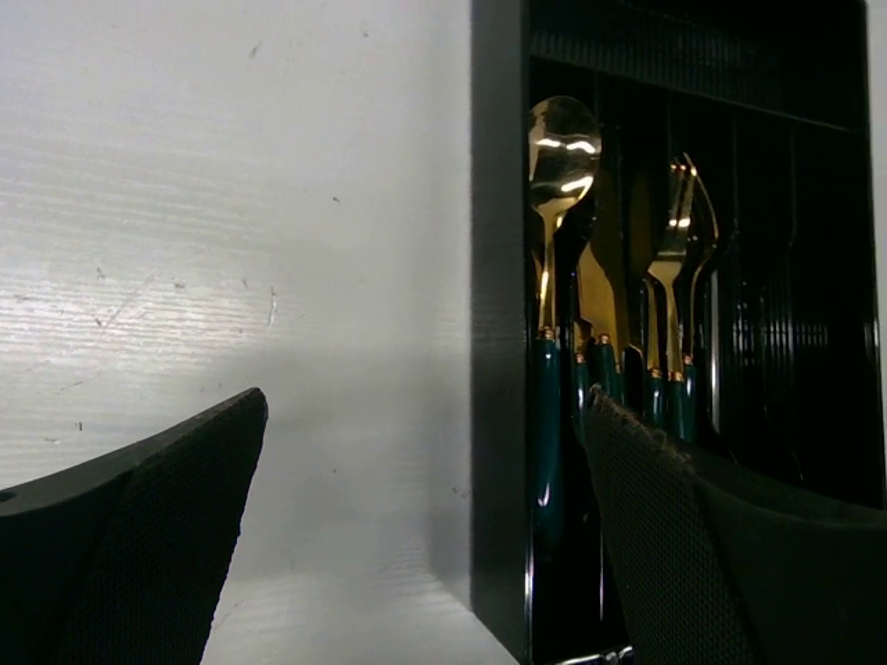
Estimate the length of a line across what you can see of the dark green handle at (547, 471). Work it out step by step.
True span ≈ 9.5 cm
Endpoints: (544, 339), (549, 554)
Apparent span = sqrt((549 - 544)^2 + (554 - 339)^2) = 215 px
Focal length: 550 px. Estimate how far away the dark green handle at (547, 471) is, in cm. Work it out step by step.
Depth = focal length * true span / apparent span = 550 * 9.5 / 215 = 24.3 cm
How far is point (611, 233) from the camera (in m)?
0.28
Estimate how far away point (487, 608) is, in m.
0.23
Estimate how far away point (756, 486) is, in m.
0.08
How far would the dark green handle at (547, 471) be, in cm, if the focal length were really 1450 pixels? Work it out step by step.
Depth = focal length * true span / apparent span = 1450 * 9.5 / 215 = 64.1 cm
